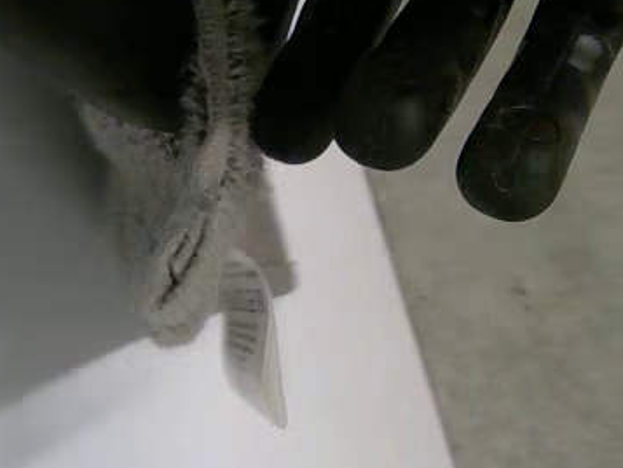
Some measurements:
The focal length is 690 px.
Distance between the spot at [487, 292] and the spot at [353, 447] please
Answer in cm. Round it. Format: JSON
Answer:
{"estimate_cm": 21}
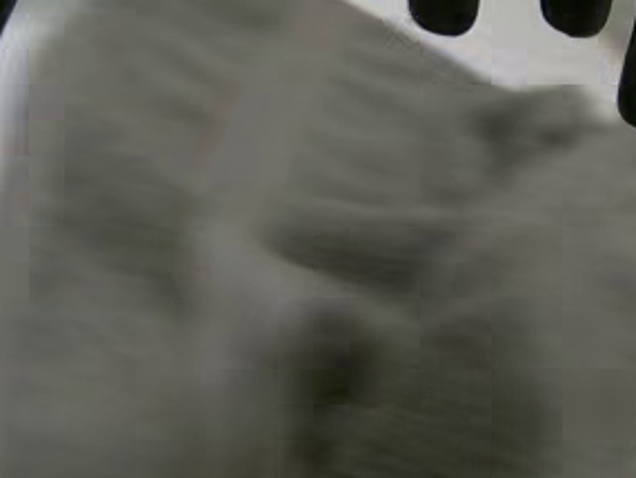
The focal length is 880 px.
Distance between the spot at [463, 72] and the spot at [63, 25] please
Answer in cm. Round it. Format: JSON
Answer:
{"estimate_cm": 23}
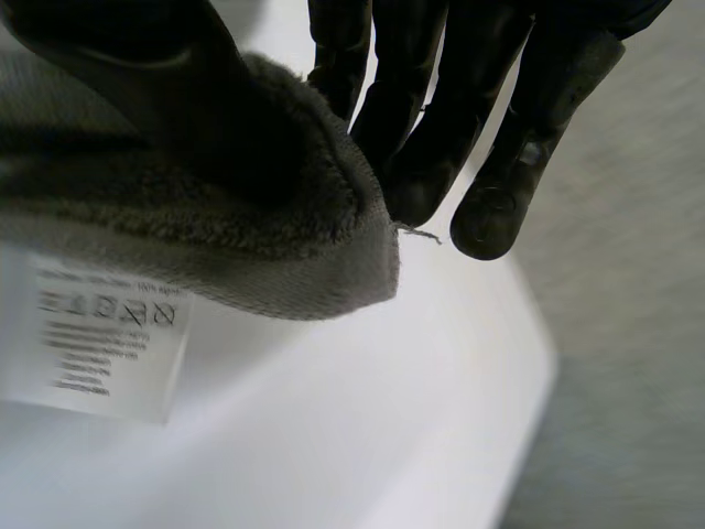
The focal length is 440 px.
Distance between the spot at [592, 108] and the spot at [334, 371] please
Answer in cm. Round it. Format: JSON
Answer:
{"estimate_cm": 45}
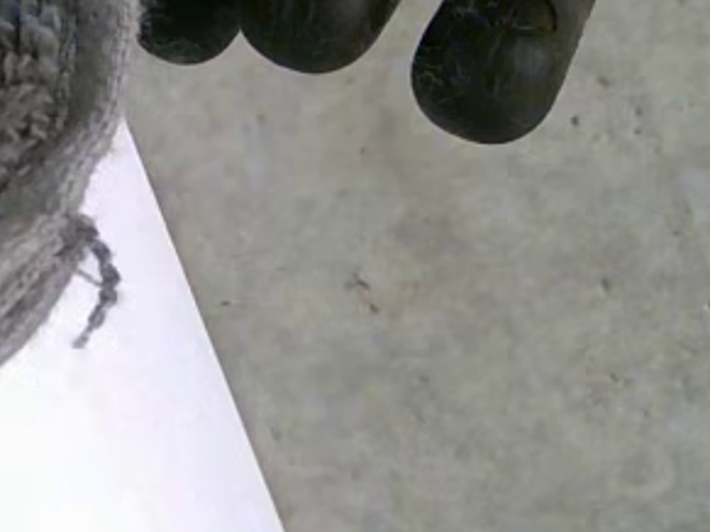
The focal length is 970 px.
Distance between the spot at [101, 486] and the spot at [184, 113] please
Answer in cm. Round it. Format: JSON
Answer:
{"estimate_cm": 26}
